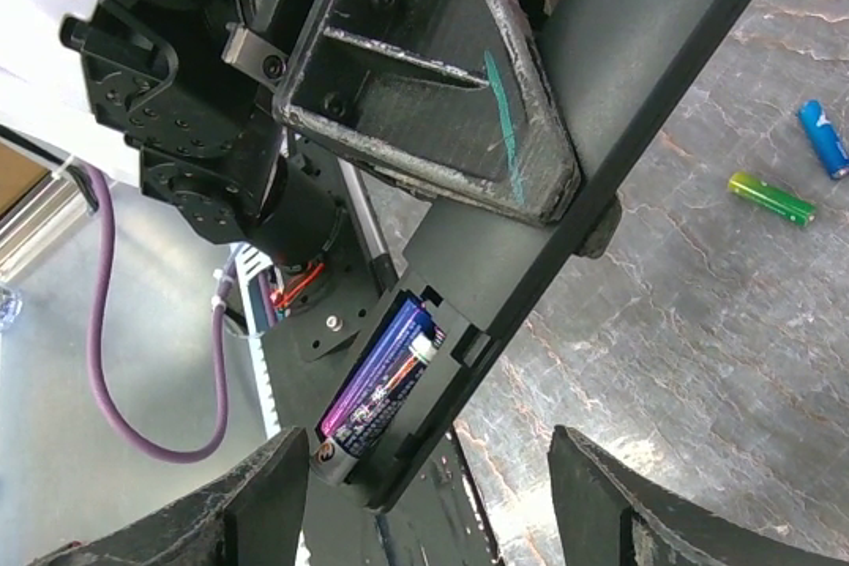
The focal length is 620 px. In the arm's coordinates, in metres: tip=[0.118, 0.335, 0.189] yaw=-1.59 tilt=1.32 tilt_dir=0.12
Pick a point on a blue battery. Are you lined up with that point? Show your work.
Blue battery: pixel (826, 142)
Going straight down, the gripper lands at: (426, 440)
Gap right in the picture ≈ 0.125 m
Gap up in the picture ≈ 0.165 m
Picture right, in the arm's axes = (cos(yaw), sin(yaw)) = (cos(-1.59), sin(-1.59)) = (-0.019, -1.000)
Picture up, in the arm's axes = (-sin(yaw), cos(yaw)) = (1.000, -0.019)
Move = gap right × picture right + gap up × picture up = 0.125 × (-0.019, -1.000) + 0.165 × (1.000, -0.019) = (0.163, -0.128) m
New position = tip + move = (0.118, 0.335) + (0.163, -0.128) = (0.281, 0.207) m
Distance to move = √(0.163² + (-0.128)²) = 0.207 m
Lined up (within 0.02 m)? 0.207 ≥ 0.02, so no
